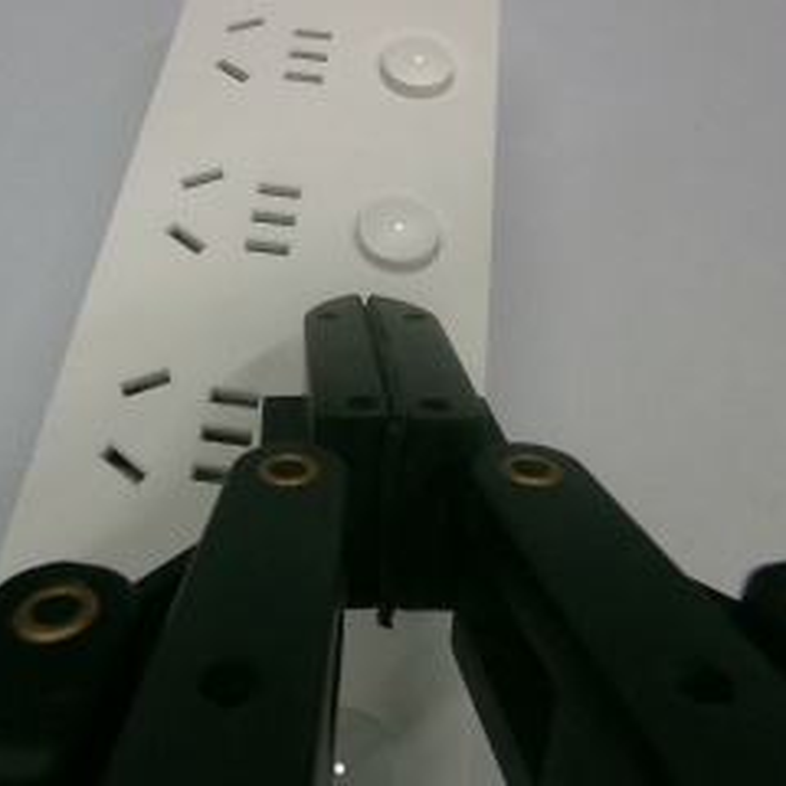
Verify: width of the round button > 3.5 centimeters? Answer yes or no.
No
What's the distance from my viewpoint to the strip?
14.0 centimeters
